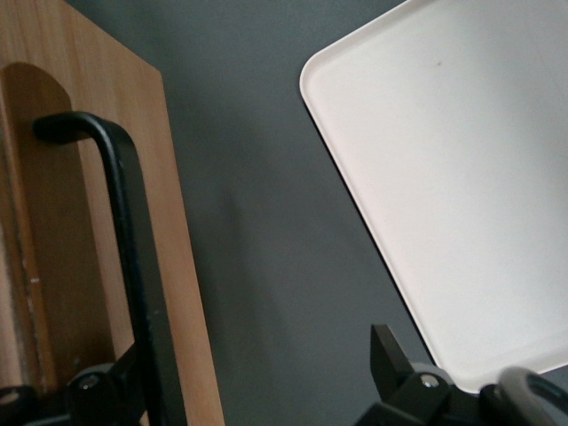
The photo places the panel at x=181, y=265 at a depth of 0.211 m.
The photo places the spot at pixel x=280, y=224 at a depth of 0.381 m.
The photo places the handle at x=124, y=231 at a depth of 0.106 m.
